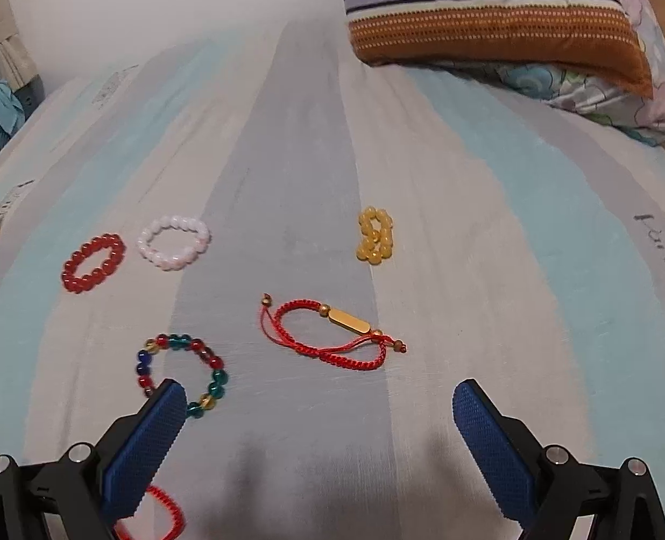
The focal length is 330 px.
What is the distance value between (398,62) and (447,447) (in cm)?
73.6

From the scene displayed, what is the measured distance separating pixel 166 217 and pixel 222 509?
25.8cm

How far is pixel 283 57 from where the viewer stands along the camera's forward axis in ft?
2.181

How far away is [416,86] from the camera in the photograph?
528 millimetres

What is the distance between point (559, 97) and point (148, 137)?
77.4cm

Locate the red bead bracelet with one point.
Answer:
(94, 263)

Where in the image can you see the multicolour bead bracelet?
[182,376]

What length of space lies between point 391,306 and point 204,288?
0.142 metres

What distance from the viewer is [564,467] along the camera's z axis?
5.5 centimetres

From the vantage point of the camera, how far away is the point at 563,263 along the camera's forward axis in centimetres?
23.7

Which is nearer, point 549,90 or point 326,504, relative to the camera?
point 326,504

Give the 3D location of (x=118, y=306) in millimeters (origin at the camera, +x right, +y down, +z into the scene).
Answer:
(-180, 28, 235)

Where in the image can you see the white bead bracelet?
(175, 242)

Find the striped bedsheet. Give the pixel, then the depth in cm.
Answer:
(421, 184), 31.3 cm

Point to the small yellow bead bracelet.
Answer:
(375, 235)

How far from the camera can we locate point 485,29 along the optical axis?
0.463m

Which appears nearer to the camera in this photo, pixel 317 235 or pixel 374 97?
pixel 317 235

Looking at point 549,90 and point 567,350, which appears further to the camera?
point 549,90

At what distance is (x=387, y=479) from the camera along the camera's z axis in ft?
0.509

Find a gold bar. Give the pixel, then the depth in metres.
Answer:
(349,322), 0.215 metres

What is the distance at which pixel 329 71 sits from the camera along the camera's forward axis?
593 millimetres

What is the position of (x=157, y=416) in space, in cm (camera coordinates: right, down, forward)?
(-5.2, 4.3, 8.2)

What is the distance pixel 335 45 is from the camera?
0.697 m
